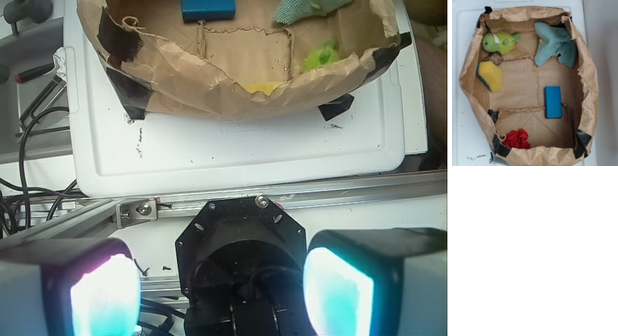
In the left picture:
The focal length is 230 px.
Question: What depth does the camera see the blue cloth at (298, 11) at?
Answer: Somewhere near 25.1 cm.

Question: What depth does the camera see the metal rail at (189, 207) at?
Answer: Somewhere near 28.4 cm.

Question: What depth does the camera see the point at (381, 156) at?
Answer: Somewhere near 27.8 cm.

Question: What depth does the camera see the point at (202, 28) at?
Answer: Somewhere near 27.6 cm.

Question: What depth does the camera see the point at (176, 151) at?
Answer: Somewhere near 28.3 cm.

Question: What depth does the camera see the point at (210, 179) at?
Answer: Somewhere near 28.2 cm.

